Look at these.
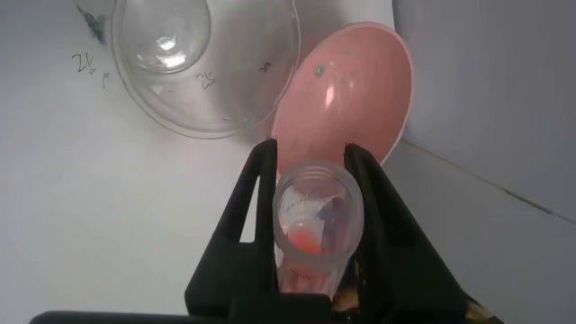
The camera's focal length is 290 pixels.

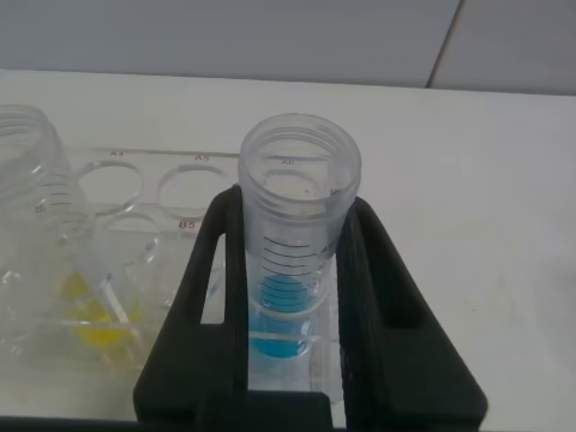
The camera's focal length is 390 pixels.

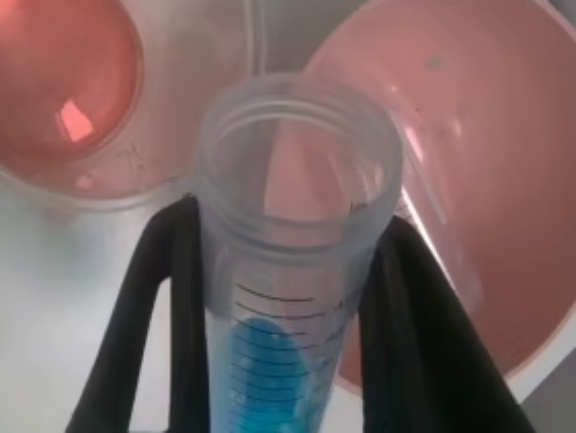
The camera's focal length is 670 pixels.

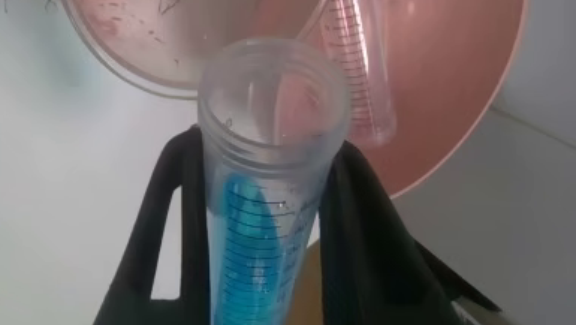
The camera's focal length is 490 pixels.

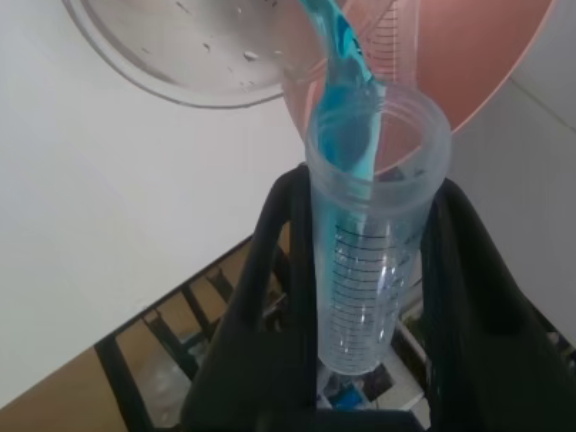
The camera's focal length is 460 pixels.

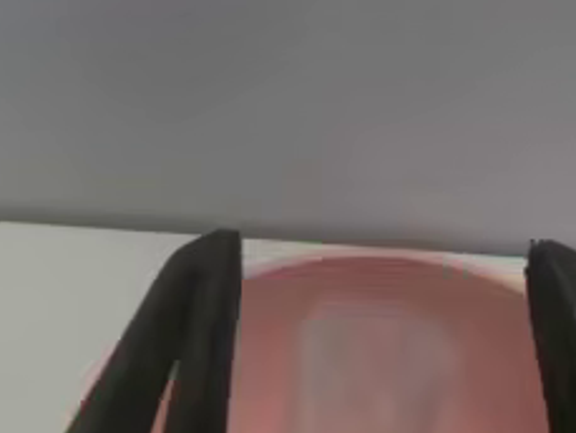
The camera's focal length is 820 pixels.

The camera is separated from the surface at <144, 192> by 31.8 cm.
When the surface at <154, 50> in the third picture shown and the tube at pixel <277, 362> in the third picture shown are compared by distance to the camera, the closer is the tube at pixel <277, 362> in the third picture shown.
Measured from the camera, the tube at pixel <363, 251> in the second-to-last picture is 11.3 cm away.
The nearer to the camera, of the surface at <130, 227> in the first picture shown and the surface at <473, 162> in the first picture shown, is the surface at <130, 227> in the first picture shown.
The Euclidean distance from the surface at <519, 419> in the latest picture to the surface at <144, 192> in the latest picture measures 16.5 cm.
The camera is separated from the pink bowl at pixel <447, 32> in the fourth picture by 28.8 cm.
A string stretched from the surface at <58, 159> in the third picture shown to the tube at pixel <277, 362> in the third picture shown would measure 15.4 cm.
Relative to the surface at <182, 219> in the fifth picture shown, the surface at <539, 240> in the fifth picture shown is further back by 15.3 cm.
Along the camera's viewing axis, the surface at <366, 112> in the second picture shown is 32.1 cm out.
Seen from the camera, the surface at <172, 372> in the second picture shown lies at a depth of 6.9 cm.
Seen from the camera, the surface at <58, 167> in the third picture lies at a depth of 24.4 cm.
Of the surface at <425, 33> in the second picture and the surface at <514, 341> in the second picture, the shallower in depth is the surface at <514, 341> in the second picture.
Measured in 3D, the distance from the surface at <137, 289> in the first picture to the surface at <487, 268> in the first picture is 47.2 cm.
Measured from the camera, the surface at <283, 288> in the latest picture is 22.8 cm away.
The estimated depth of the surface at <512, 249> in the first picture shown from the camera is 37.5 cm.
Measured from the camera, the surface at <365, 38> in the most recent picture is 25.9 cm away.
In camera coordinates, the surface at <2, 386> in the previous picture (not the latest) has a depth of 36.1 cm.
